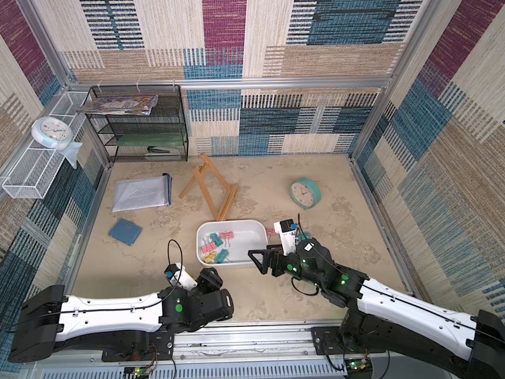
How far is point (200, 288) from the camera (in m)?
0.672
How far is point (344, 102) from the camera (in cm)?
105.2
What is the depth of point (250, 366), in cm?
71.8
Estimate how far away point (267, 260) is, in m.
0.673
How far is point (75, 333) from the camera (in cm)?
43.2
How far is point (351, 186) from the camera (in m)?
1.124
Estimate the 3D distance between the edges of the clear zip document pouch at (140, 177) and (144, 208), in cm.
16.4
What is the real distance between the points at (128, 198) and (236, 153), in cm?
53.4
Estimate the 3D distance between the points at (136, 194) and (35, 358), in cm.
71.2
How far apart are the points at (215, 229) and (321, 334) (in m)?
0.464
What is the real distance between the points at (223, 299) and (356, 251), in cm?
60.6
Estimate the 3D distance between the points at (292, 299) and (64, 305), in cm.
65.3
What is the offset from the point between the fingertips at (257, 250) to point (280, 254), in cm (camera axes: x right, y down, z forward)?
4.3, -1.6, -10.2
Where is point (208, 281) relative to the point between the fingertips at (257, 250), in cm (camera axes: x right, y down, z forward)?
-14.2, 5.8, -9.3
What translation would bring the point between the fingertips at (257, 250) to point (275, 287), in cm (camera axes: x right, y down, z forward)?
7.1, 14.4, 8.1
